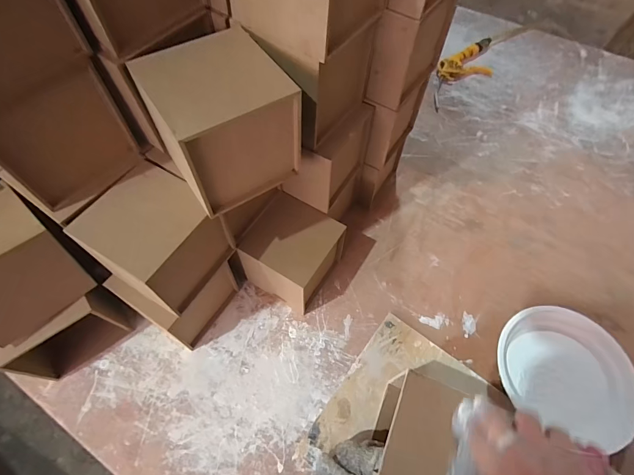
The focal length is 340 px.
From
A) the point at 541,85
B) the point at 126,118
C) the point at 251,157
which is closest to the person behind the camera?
the point at 251,157

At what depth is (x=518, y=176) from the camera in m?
0.666

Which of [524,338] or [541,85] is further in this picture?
[541,85]

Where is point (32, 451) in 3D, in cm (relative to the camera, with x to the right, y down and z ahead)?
(-96.1, 72.4, 115.3)

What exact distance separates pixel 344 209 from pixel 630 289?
1.575 feet

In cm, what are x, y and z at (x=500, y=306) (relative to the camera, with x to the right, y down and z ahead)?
(29.1, 11.0, 54.0)

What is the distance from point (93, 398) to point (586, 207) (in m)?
0.871

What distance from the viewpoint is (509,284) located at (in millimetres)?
557

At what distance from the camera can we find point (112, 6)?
27.7 cm

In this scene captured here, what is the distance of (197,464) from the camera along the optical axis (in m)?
0.434

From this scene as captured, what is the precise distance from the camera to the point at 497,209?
0.627 m

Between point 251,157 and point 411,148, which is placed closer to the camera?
point 251,157

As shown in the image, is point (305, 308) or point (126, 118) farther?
point (305, 308)

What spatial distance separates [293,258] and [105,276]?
238 mm

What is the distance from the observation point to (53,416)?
462mm

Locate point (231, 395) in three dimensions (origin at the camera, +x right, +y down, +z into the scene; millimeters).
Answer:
(-119, 220, 473)

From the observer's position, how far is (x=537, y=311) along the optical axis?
48.3cm

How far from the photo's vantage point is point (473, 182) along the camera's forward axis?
0.662 metres

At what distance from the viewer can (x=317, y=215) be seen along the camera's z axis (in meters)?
0.497

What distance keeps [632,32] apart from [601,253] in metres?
2.159

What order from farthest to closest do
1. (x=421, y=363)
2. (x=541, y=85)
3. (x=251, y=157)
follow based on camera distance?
(x=541, y=85)
(x=421, y=363)
(x=251, y=157)

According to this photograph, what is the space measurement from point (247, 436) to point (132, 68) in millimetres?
443

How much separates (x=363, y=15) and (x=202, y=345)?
0.466 meters
